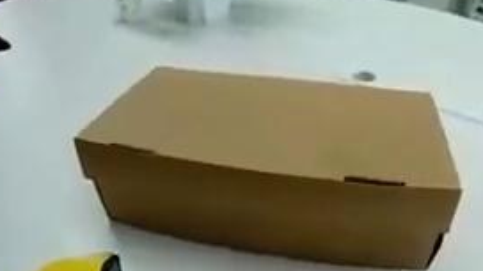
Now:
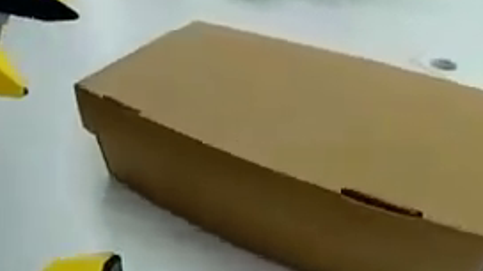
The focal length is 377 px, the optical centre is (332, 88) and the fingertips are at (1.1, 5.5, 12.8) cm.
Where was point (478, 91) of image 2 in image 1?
[408, 92]
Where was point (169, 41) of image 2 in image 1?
[141, 88]
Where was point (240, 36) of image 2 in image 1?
[200, 76]
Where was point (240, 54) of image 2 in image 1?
[208, 89]
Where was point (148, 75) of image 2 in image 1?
[134, 120]
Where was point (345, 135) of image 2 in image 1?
[322, 140]
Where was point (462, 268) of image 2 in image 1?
[435, 219]
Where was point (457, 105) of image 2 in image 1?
[393, 105]
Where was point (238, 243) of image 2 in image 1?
[234, 246]
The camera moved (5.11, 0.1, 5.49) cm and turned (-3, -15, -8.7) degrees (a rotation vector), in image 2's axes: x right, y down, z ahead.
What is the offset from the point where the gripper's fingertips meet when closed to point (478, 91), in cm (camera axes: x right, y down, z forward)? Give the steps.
Same point in image 1: (408, 92)
Lens distortion: too large to triangulate
Depth by eye: about 27.9 cm
Right of the camera: about 11.4 cm
Down from the camera: about 0.2 cm
From the fingertips = (right, down, depth) - fingertips = (11.4, 0.2, 27.9) - (1.1, 5.5, 12.8) = (10.3, -5.3, 15.1) cm
If I closed now, would that point be between the fingertips? no
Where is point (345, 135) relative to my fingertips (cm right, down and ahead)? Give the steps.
Same point in image 1: (322, 140)
Lens distortion: small
With the camera's turn undone = (322, 140) rotated by (3, 15, 8.7) degrees = (415, 126)
Parallax in x = 415 - 345 = 70 px
Pixels from centre = 415 - 332 = 83 px
Depth = (focal length * move right - pixels from centre * move ahead) / parallax = (377 * 5.11 - 83 * 5.49) / 70 = (1926.47 - 455.67) / 70 = 1470.8 / 70 = 21.0 cm
Right of the camera = (x - centre x) * depth / focal length = (345 - 332) * 21.0 / 377 = 0.7 cm
Down from the camera = (y - centre y) * depth / focal length = (135 - 88) * 21.0 / 377 = 2.6 cm
From the fingertips = (right, down, depth) - fingertips = (0.7, 2.6, 21.0) - (1.1, 5.5, 12.8) = (-0.4, -2.9, 8.2) cm
If I closed now, would that point be between the fingertips? no
